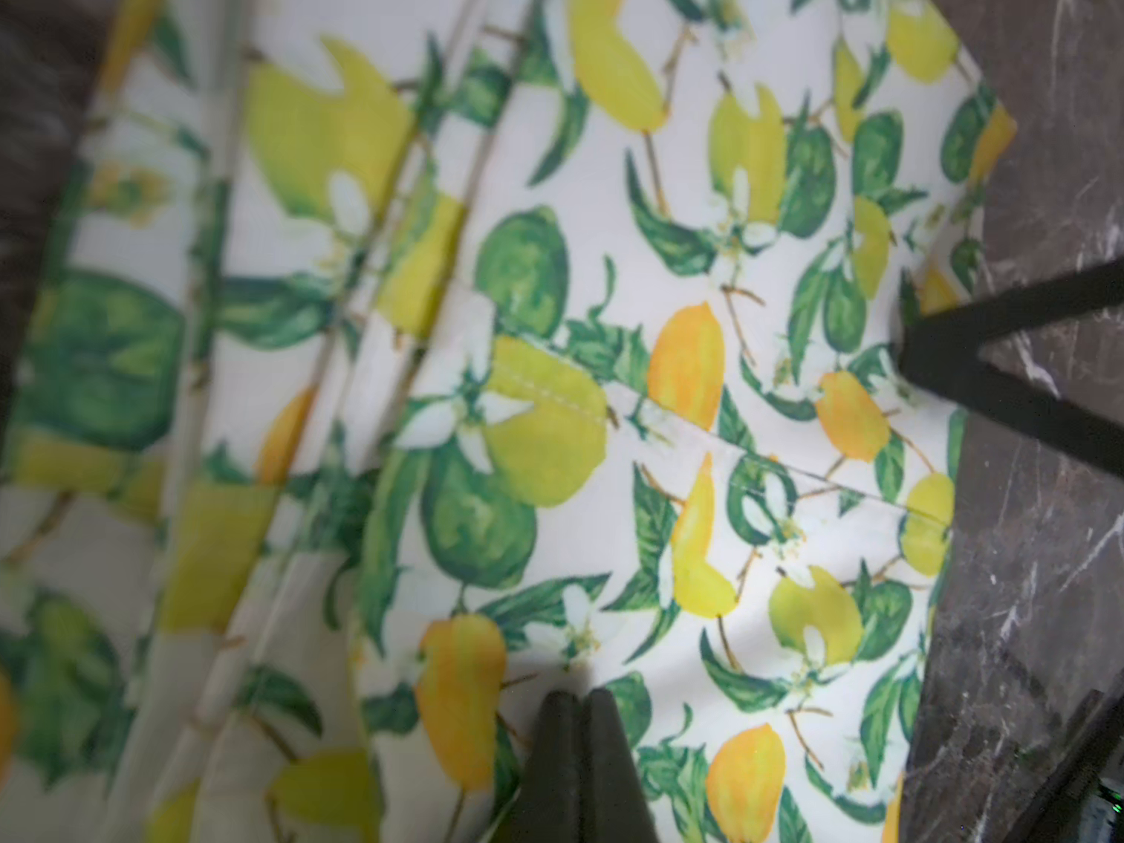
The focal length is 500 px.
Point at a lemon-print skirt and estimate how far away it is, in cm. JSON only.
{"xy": [470, 424], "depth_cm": 7.2}
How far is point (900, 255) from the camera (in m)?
0.13
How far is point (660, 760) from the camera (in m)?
0.10
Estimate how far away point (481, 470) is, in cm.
7.4
